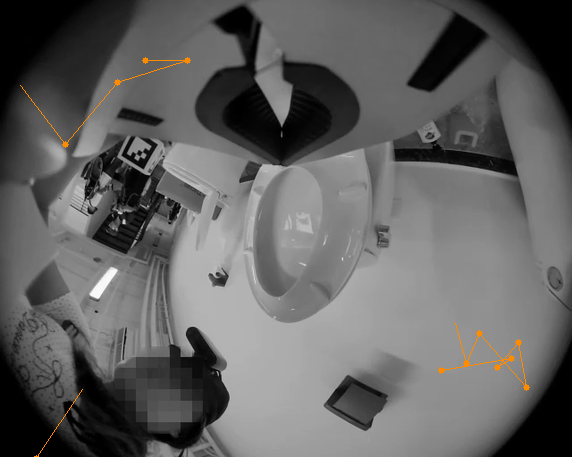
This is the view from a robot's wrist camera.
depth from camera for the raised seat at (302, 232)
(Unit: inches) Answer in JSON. {"value_in": 13.1}
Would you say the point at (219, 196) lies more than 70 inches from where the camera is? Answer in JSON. {"value": false}
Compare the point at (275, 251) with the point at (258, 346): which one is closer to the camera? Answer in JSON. {"value": "point at (275, 251)"}
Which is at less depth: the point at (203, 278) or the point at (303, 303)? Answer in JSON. {"value": "point at (303, 303)"}
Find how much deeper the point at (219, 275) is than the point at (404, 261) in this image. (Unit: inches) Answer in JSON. {"value_in": 23.5}
